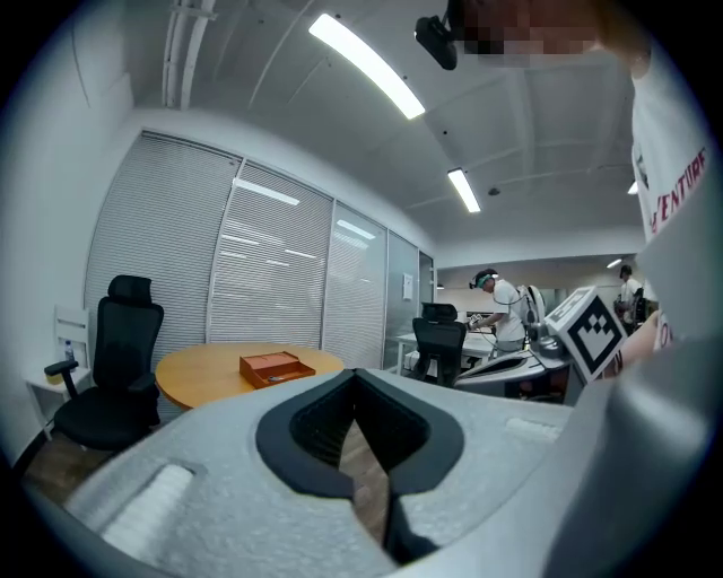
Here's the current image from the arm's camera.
the person at (x=504, y=307) observed depth	1.43 m
nearest pick (the box at (x=276, y=367), point (x=384, y=138))	the box at (x=276, y=367)
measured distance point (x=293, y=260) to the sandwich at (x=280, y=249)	can't see any sandwich
depth reading for point (x=454, y=222)	3.91 m
measured distance point (x=486, y=195) to point (x=301, y=158)	3.75 m
